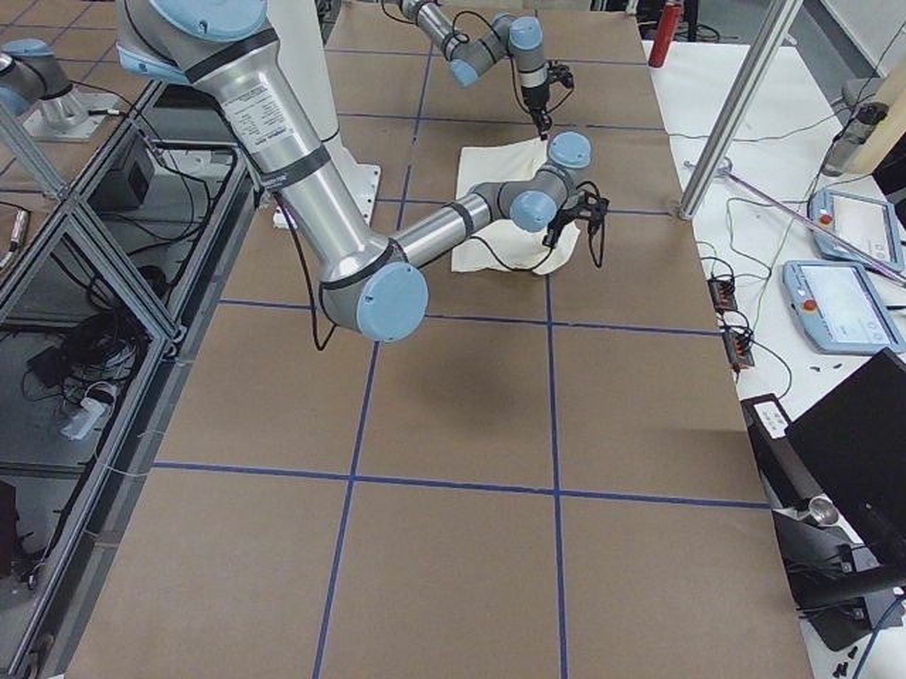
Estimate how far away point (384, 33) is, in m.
2.037
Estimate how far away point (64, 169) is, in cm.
157.6
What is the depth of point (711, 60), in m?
2.153
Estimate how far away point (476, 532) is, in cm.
96.1
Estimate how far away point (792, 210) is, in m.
1.587
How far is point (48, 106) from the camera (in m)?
1.650
